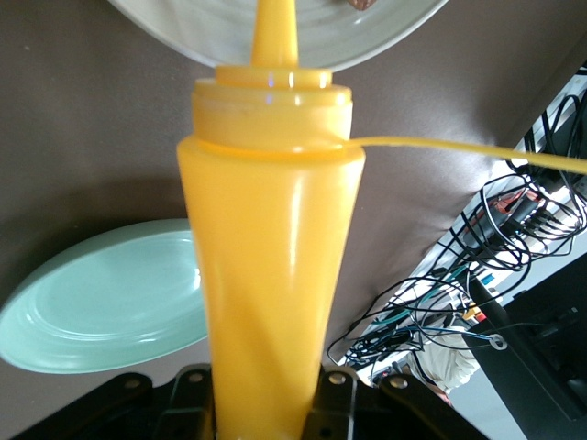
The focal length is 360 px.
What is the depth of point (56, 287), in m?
0.236
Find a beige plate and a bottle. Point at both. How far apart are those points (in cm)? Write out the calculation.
Beige plate: pixel (184, 27), depth ≈ 13.9 cm
Bottle: pixel (270, 274), depth ≈ 8.5 cm
Difference in the image plane ≈ 9.7 cm
Depth difference = 13.9 - 8.5 = 5.4 cm
Straight-line distance = √(difference in the image plane² + depth difference²) = √(9.7² + 5.4²) = 11.1 cm
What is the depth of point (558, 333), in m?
0.710
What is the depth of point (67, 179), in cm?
18.8
